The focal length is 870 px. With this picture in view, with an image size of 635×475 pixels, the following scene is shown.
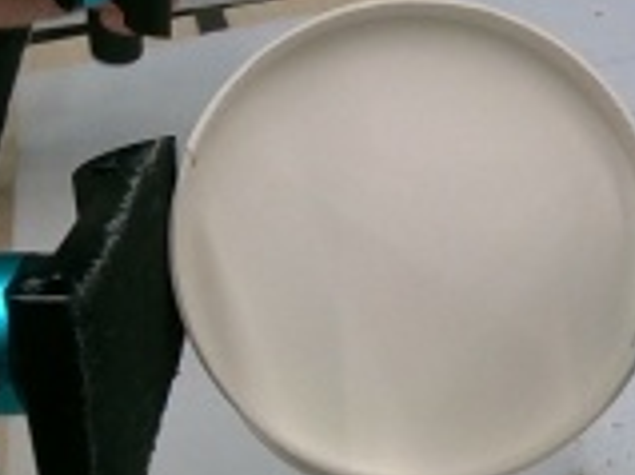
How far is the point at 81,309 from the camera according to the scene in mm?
74

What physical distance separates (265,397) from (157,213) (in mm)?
23

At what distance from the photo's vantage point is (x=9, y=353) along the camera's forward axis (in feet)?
0.253

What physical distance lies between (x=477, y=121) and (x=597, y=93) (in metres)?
0.013

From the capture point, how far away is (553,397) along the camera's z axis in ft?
0.308

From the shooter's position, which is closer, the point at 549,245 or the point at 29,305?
the point at 29,305

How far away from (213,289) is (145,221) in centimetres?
1.1

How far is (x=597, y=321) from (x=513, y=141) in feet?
0.071

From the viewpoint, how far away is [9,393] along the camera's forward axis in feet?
0.264

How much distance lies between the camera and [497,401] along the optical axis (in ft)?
0.309

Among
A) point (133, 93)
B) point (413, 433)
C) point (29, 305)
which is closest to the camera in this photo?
point (29, 305)

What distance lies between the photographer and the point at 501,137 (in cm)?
9.5

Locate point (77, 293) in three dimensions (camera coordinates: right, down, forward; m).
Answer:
(-0.020, 0.005, 0.074)

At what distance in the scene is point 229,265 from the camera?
9.8 cm

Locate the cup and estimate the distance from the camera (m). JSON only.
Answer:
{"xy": [417, 241], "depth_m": 0.096}

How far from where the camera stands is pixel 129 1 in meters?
0.261

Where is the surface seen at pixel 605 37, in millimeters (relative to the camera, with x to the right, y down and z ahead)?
(172, -119, 515)

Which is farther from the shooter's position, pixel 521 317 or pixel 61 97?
pixel 61 97
